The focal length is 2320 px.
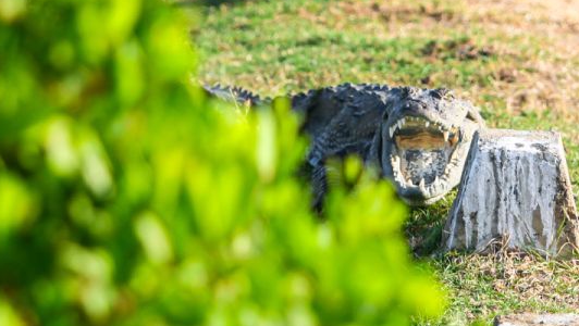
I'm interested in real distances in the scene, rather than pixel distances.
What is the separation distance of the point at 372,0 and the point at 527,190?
1017 cm

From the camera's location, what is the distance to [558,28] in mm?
18242

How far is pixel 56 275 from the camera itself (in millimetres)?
3021

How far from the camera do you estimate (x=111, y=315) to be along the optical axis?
9.93 feet

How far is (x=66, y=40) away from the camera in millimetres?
3202

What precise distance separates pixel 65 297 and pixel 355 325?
1.24ft

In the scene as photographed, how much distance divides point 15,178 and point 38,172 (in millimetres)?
47

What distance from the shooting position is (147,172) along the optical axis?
2990 mm

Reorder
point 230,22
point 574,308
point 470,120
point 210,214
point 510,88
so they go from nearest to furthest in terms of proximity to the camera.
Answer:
point 210,214, point 574,308, point 470,120, point 510,88, point 230,22

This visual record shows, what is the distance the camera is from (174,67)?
3.19 metres

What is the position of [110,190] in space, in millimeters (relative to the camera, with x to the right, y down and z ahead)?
(-236, 37, 3065)

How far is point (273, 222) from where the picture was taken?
3.12 metres

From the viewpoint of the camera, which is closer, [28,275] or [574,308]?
[28,275]

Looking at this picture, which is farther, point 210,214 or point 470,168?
point 470,168

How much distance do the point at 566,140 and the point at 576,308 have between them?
168 inches

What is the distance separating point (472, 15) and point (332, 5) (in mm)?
1382

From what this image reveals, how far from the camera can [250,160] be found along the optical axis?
123 inches

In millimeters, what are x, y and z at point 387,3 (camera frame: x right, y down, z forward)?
(833, -1348, 19623)

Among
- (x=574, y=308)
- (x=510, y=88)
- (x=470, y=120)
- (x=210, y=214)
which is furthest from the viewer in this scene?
(x=510, y=88)

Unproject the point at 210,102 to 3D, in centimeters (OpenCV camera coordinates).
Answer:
(-12, -9, 363)

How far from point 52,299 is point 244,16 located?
1590 cm

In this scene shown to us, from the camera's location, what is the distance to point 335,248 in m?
3.06

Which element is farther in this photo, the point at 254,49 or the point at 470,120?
the point at 254,49
